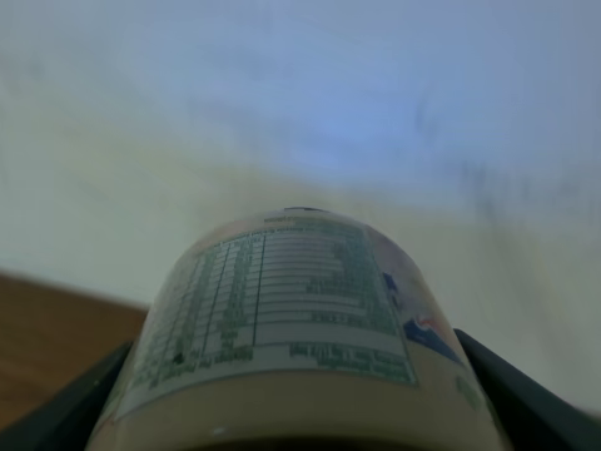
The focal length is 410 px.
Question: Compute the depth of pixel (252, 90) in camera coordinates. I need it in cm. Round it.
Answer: 15 centimeters

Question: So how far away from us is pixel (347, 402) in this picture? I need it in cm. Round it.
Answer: 6 centimeters

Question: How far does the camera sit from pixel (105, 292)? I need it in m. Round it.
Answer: 0.23 meters

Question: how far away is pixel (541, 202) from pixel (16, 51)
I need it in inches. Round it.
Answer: 8 inches

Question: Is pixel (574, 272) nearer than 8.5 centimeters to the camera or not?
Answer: no

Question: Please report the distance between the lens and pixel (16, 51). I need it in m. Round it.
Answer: 0.15 meters

